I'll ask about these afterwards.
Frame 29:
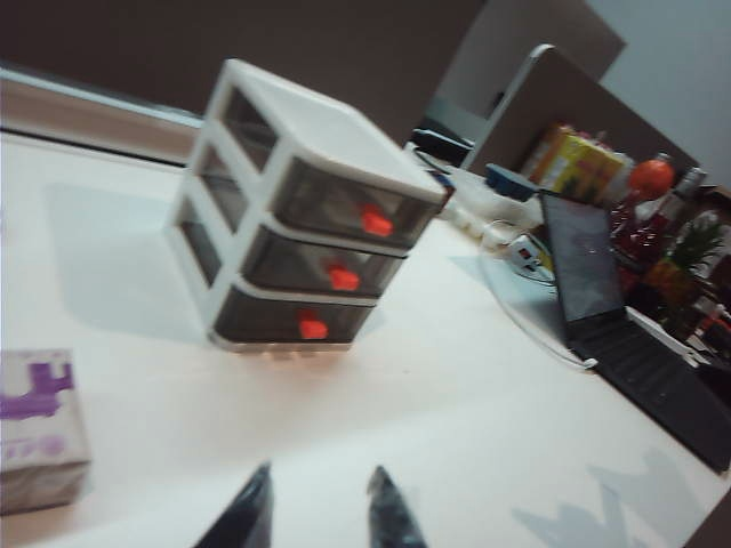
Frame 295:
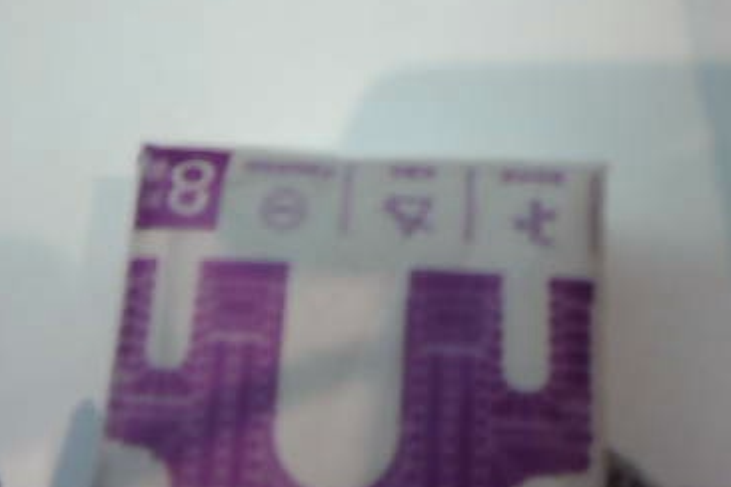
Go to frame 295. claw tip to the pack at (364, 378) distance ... 0.6 inches
